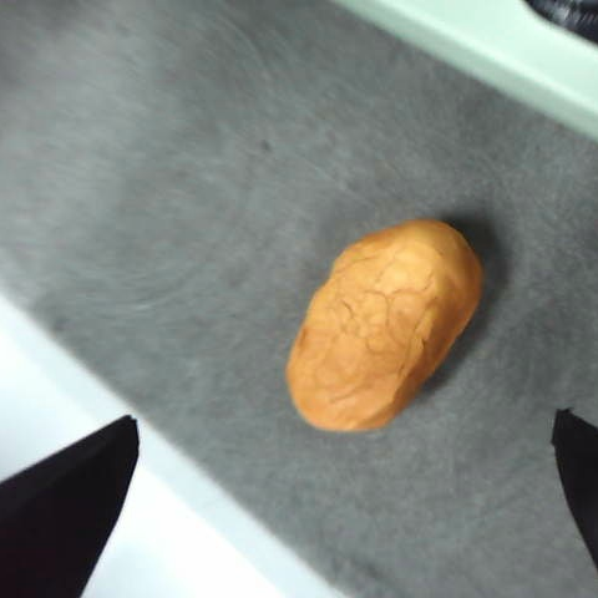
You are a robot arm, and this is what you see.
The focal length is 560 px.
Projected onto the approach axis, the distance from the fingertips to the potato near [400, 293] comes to 80 millimeters.
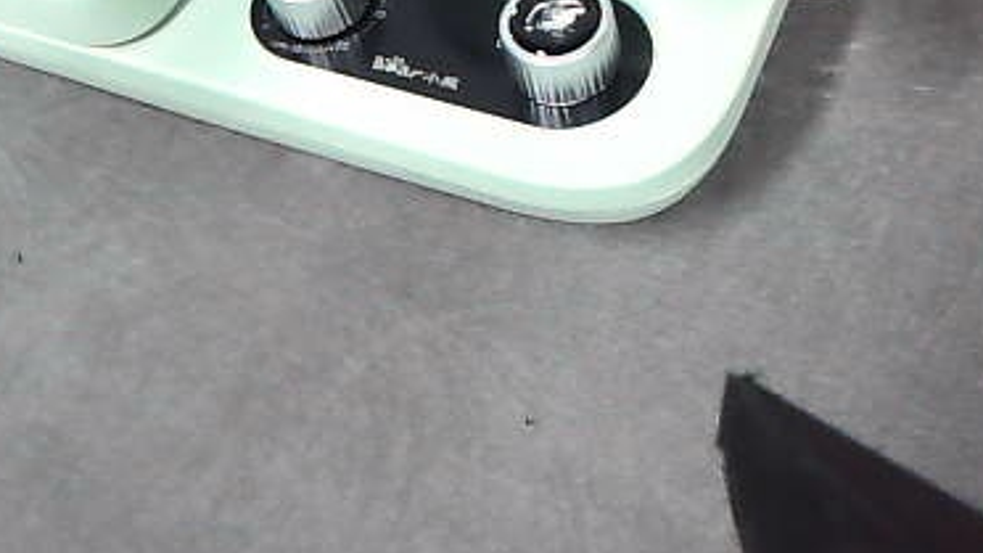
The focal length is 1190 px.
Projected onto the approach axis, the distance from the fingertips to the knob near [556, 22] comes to 231 millimeters.
